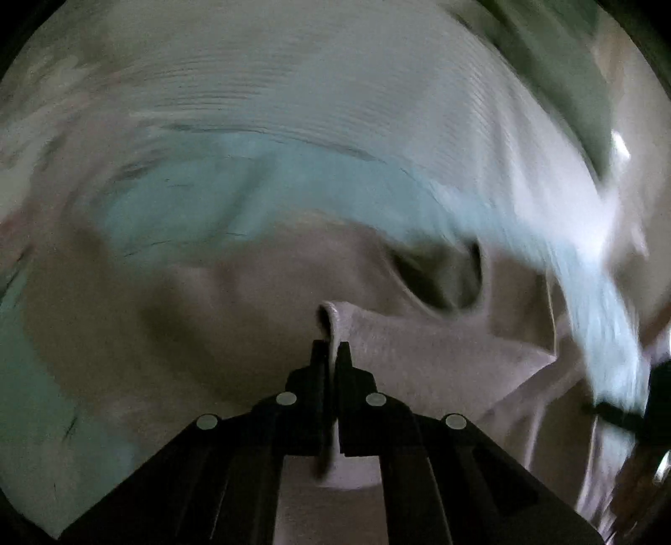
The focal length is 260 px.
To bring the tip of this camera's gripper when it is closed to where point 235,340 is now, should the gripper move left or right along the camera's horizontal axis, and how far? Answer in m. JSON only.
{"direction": "left", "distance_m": 0.066}

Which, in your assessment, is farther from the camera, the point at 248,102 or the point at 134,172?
the point at 248,102

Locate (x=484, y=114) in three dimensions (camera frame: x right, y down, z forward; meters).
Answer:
(0.223, -0.243, 0.267)

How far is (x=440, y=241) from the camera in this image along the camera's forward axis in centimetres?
28.3

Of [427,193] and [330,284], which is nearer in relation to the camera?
[330,284]

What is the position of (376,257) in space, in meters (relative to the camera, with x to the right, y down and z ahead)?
(0.045, -0.025, 0.248)

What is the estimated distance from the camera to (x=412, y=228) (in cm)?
28.0

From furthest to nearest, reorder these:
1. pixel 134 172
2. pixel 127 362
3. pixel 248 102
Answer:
1. pixel 248 102
2. pixel 134 172
3. pixel 127 362

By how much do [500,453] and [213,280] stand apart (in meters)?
0.206

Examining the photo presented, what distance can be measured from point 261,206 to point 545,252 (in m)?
0.481

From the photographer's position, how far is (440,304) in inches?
9.29

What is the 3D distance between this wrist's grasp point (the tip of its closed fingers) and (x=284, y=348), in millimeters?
58

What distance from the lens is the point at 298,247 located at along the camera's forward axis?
231 mm

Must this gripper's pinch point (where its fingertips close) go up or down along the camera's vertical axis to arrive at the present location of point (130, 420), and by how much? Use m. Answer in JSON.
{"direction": "down", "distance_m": 0.054}

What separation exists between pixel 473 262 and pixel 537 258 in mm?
176

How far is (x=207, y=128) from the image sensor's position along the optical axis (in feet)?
0.868

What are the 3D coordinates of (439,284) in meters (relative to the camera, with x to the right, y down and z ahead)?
(0.112, 0.002, 0.250)

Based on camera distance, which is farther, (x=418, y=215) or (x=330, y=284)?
(x=418, y=215)

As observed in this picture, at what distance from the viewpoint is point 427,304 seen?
0.765 ft

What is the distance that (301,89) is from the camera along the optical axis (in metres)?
0.283

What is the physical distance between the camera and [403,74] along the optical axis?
0.250m

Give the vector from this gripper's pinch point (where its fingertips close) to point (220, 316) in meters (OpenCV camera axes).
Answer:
(-0.080, -0.010, 0.048)

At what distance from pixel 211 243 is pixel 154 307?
0.248 feet

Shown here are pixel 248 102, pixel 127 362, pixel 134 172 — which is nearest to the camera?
pixel 127 362

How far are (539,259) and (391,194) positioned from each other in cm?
28.9

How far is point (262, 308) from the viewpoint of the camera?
193mm

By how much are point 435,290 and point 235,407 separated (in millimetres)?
206
